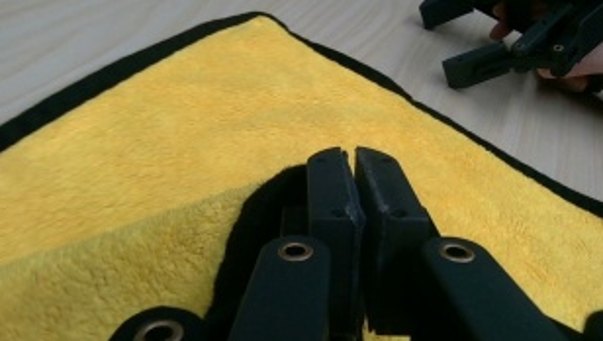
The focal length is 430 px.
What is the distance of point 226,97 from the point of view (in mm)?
218

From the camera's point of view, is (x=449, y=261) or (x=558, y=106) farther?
(x=558, y=106)

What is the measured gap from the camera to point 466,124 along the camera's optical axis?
0.883 ft

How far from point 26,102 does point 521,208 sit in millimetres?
250

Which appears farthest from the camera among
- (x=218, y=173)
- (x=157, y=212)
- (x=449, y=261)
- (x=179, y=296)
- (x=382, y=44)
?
(x=382, y=44)

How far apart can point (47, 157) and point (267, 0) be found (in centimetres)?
19.3

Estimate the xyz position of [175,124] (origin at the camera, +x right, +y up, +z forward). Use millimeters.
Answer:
(-58, 21, 197)

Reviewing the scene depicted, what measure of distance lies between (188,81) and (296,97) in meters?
0.057

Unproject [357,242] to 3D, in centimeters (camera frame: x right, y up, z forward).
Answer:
(1.1, -1.3, 8.1)

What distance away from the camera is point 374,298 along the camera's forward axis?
0.272 ft

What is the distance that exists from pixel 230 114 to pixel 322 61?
0.269ft

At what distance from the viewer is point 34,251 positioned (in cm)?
14.5

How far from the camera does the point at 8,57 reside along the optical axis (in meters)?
0.201

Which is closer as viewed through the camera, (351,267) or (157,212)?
(351,267)

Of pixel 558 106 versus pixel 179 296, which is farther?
pixel 558 106

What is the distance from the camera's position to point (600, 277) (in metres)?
0.214

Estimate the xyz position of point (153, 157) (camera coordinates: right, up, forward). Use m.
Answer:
(-0.062, 0.006, 0.181)

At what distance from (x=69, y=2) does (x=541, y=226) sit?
0.950 ft

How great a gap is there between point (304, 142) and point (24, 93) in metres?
0.129

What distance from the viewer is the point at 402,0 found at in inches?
14.51

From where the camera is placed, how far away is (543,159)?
0.267 m

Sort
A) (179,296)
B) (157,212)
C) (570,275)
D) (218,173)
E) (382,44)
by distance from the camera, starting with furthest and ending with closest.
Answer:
1. (382,44)
2. (570,275)
3. (218,173)
4. (157,212)
5. (179,296)

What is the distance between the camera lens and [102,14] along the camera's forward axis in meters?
0.241
